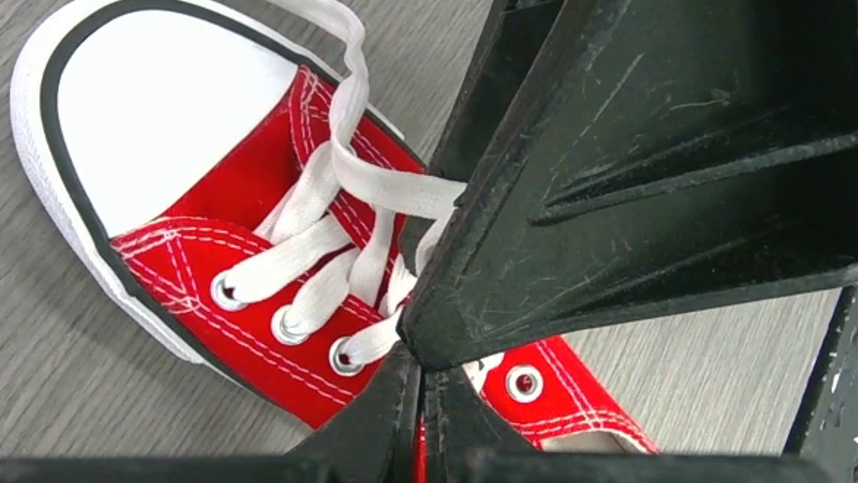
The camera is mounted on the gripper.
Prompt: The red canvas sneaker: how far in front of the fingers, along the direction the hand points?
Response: The red canvas sneaker: 0.035 m.

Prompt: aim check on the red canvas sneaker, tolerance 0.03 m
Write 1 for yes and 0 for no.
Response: 0

